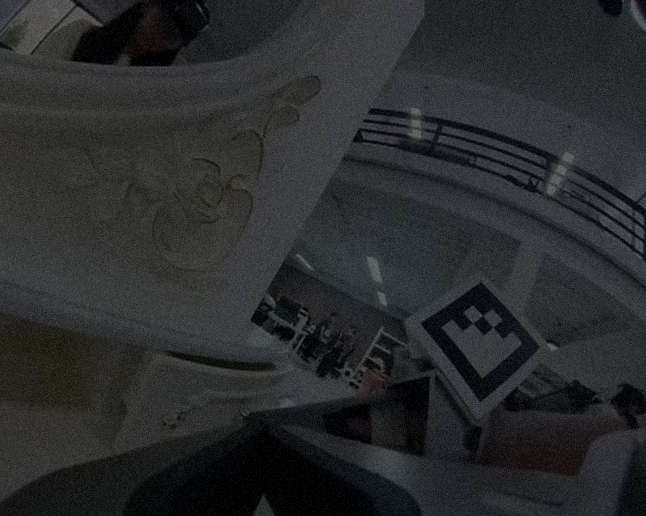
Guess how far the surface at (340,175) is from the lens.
Approx. 297.3 cm

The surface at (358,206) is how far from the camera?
Approx. 357.5 cm

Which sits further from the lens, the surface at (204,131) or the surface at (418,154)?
The surface at (418,154)

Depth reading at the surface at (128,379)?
Approx. 11.4 cm

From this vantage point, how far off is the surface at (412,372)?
Approx. 13.6 cm

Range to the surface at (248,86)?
Approx. 22.8 cm

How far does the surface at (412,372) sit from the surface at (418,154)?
Approx. 305.8 cm

